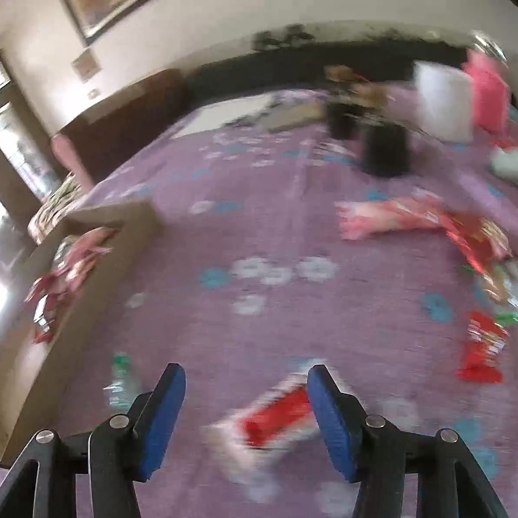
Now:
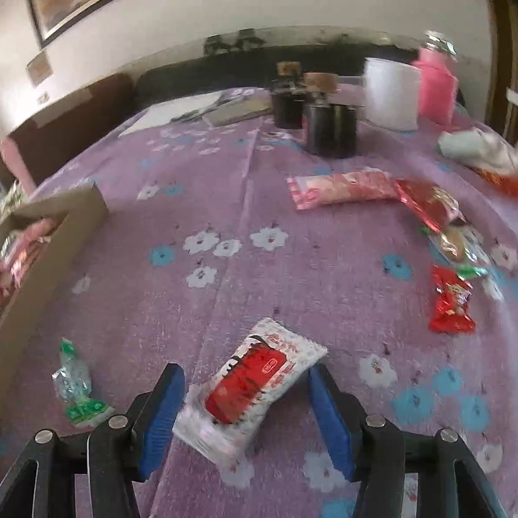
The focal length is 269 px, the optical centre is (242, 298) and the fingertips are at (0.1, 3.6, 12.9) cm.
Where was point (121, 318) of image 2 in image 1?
[171, 338]
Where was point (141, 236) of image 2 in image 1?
[193, 254]
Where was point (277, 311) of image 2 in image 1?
[317, 347]
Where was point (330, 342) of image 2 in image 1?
[361, 382]
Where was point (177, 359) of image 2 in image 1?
[220, 384]
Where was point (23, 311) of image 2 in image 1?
[78, 320]
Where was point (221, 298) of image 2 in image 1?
[265, 329]
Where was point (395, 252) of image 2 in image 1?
[436, 291]
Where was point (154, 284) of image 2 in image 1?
[204, 307]
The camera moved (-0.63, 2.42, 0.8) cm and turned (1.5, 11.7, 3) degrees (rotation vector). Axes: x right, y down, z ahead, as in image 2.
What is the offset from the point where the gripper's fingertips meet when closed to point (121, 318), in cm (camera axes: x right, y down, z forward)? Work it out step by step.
In image 1: (171, 338)
Lens distortion: small
With the camera's turn undone = (171, 338) rotated by (-1.5, -11.7, -3) degrees = (110, 354)
Shift in y = 354 − 318 = 36 px
Pixels from centre = 354 − 298 = 56 px
Depth = (focal length × move down − pixels from centre × move ahead) / shift = (269 × 2.42 − 56 × 0.8) / 36 = (650.98 − 44.8) / 36 = 606.18 / 36 = 16.8 cm
Right of the camera ≈ -8.1 cm
Down from the camera ≈ 1.3 cm
Offset = (right, down, depth) − fingertips = (-8.1, 1.3, 16.8) − (0.1, 3.6, 12.9) = (-8.2, -2.3, 3.9) cm
Would closing now pinch that exact spot? no
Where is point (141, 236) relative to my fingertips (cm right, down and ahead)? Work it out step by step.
In image 1: (193, 254)
Lens distortion: too large to triangulate
Depth ≈ 21.3 cm
Right of the camera ≈ -8.6 cm
Down from the camera ≈ -5.3 cm
Offset = (right, down, depth) − fingertips = (-8.6, -5.3, 21.3) − (0.1, 3.6, 12.9) = (-8.7, -8.9, 8.4) cm
Would closing now pinch that exact spot? no
